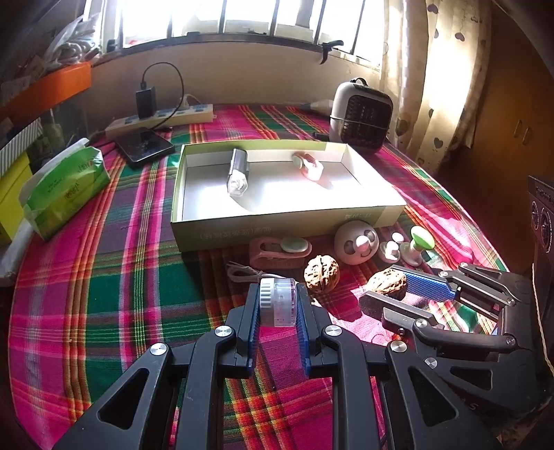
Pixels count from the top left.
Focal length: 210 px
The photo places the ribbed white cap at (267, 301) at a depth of 100 millimetres.
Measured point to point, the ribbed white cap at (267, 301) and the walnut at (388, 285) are 84 millimetres apart.
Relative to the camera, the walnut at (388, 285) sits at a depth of 127 millimetres.
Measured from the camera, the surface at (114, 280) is 145 millimetres away.
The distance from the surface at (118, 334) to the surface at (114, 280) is 51 millimetres.
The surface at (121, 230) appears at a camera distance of 180 millimetres.
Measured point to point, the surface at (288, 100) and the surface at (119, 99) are 495 millimetres apart.
